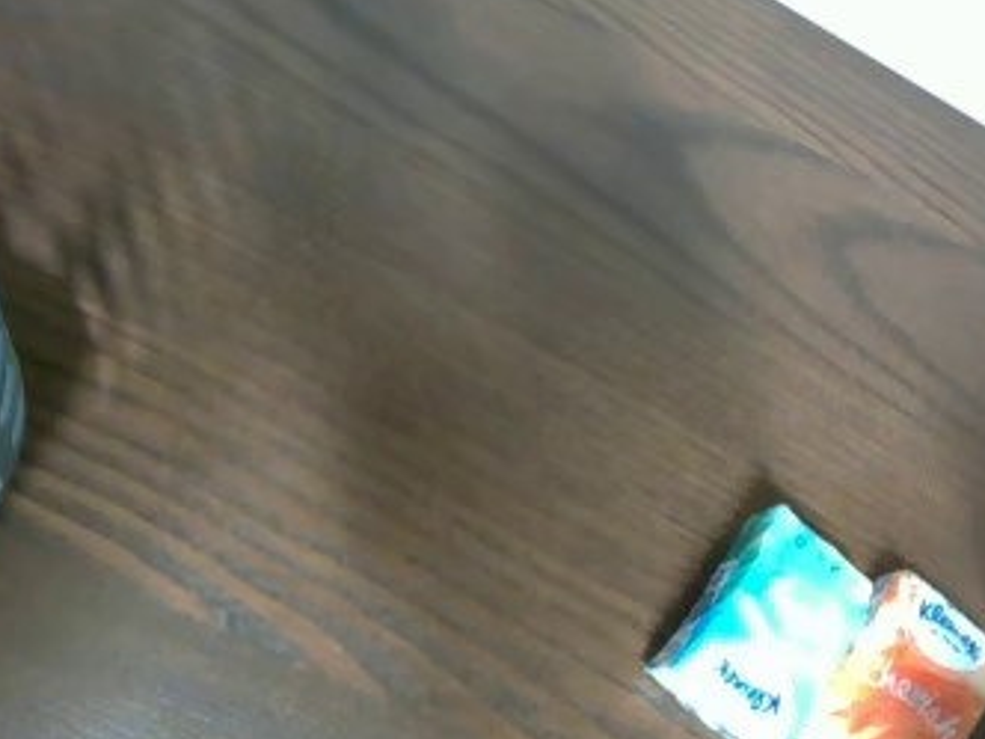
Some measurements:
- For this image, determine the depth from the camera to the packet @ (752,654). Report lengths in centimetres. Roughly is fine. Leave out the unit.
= 33
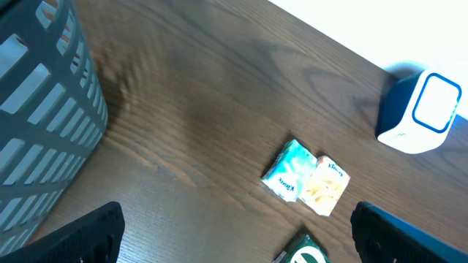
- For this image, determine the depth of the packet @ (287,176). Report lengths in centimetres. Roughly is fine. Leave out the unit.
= 33
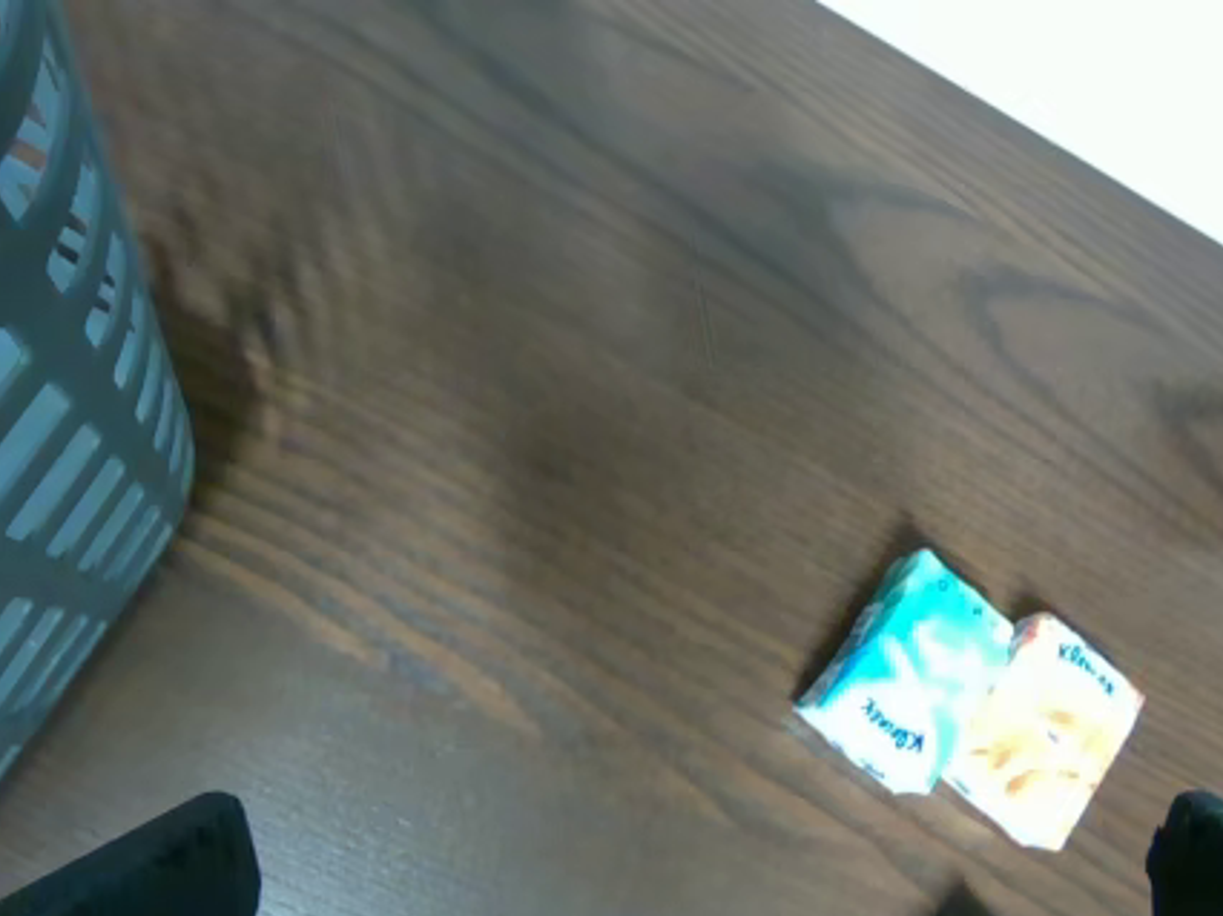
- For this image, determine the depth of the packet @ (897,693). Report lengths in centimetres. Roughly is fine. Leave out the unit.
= 33
